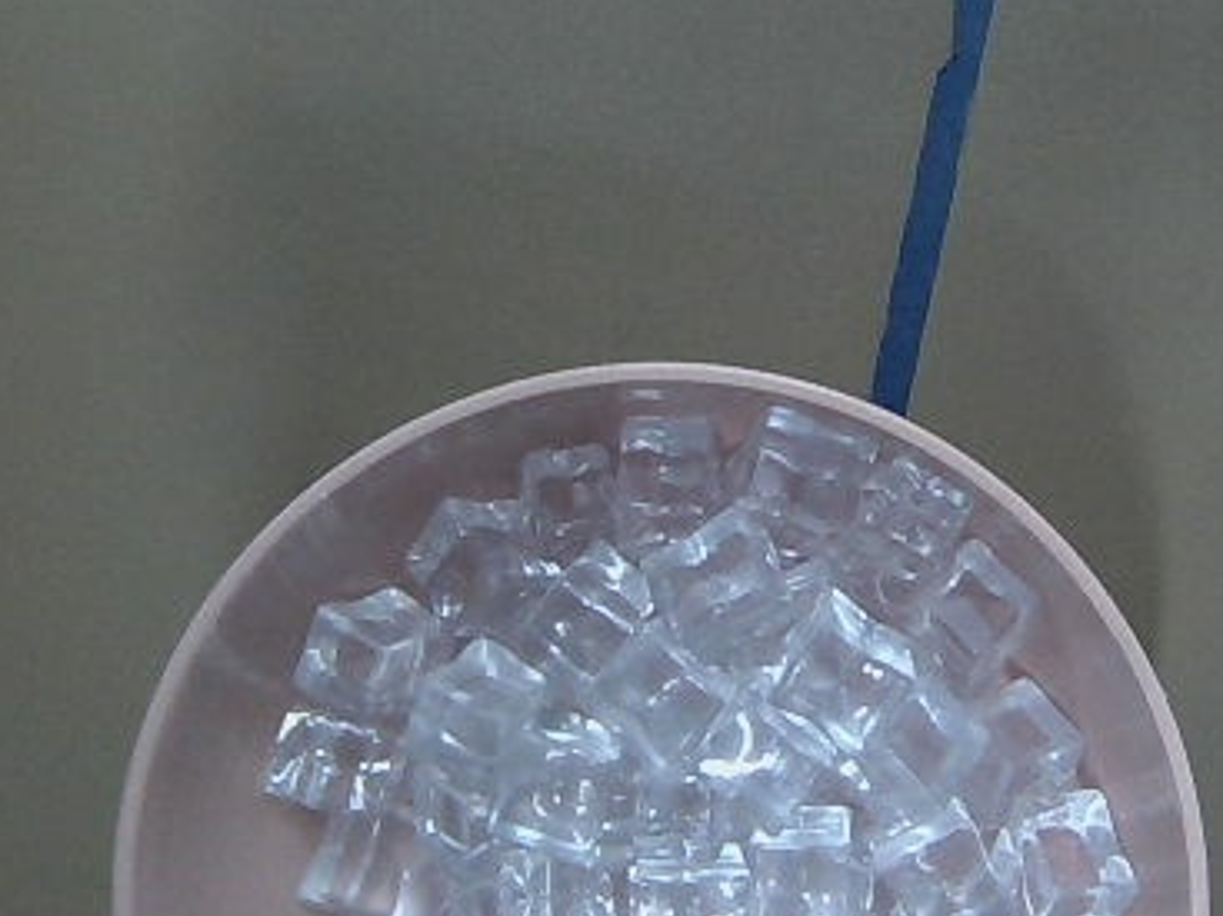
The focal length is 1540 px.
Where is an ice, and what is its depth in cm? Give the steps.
Pixel: (361, 661)
Opposite edges: (344, 715), (386, 588)
Span in pixels = √((386 − 344)² + (715 − 588)²) = 134 px
Real span ≈ 2.7 cm
Depth = focal length × real span / span in pixels = 1540 × 2.7 / 134 = 31.0 cm
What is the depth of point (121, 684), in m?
0.380
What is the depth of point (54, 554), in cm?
38.0
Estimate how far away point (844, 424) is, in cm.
30.6
